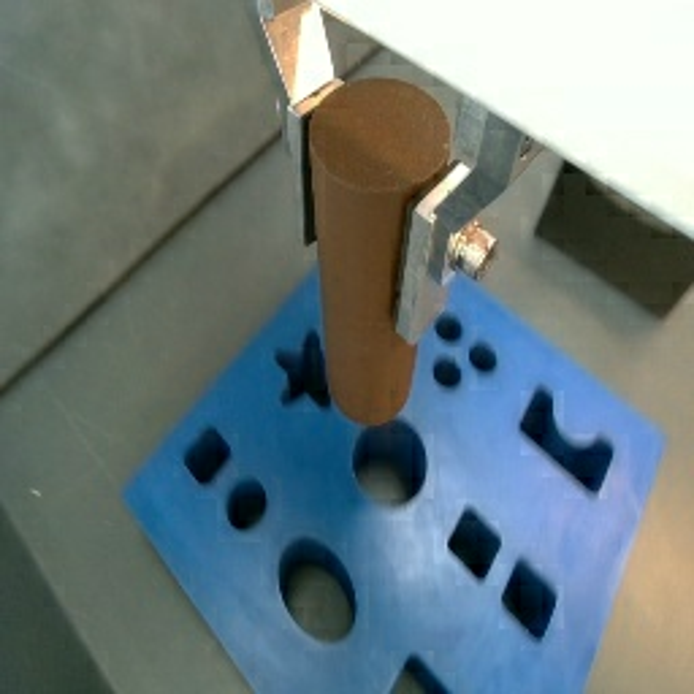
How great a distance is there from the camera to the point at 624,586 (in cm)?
26.4

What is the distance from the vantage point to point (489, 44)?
0.238 feet

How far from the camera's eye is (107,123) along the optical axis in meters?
0.34

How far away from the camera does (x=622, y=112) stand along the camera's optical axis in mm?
63

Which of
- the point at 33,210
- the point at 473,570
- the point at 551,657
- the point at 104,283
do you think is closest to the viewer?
the point at 551,657

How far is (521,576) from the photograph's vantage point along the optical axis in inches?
9.02

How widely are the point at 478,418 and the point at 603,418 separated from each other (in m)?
0.08

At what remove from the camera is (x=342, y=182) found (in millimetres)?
117

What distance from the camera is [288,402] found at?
0.893ft

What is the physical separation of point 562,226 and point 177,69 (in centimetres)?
35.5

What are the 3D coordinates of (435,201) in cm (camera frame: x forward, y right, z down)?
(11.4, 2.6, -3.0)

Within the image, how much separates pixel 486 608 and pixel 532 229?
277 millimetres

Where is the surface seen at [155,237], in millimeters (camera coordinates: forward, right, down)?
(371, -161, -74)

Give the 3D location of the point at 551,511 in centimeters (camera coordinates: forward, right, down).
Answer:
(23.4, 11.8, 6.7)

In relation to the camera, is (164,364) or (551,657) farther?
(164,364)

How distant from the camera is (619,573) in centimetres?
22.1

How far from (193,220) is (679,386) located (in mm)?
417

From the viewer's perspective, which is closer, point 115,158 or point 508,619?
point 508,619

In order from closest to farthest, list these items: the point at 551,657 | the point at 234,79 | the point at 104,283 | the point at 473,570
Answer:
the point at 551,657 → the point at 473,570 → the point at 104,283 → the point at 234,79

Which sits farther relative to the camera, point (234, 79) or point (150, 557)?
point (234, 79)

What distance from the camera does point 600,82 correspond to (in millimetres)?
63

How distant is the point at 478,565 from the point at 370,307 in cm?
16.5

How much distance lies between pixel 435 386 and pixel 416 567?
0.08 metres
